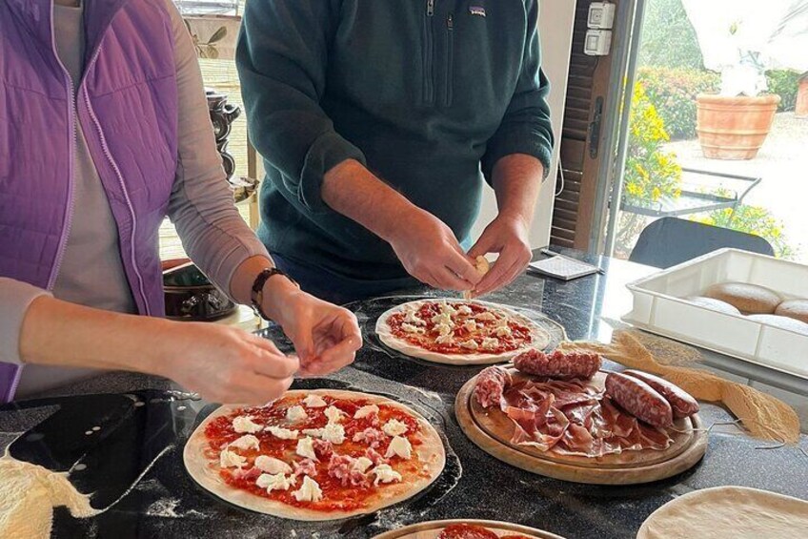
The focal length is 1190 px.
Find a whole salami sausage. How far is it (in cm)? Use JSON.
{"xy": [557, 364], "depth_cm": 156.4}
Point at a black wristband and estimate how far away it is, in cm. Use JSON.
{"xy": [260, 289], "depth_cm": 154.2}
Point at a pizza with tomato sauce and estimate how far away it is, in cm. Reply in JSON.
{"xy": [316, 454], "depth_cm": 141.5}
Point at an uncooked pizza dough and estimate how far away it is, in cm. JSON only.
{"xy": [303, 513], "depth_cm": 130.0}
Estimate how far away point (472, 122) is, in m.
1.91
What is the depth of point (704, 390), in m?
1.59
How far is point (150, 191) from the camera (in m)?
1.53
